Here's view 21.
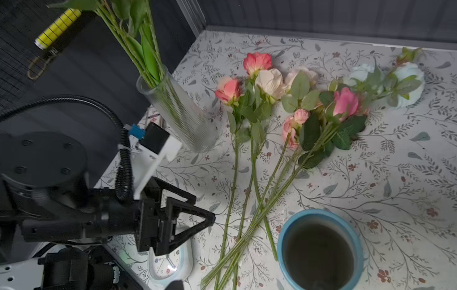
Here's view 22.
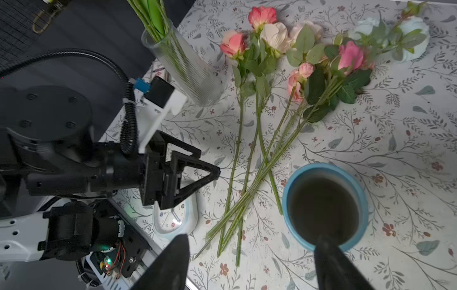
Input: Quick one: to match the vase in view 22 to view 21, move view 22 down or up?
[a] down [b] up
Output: a
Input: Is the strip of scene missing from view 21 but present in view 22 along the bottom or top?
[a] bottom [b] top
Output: a
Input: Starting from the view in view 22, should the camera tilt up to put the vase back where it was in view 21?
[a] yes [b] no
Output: a
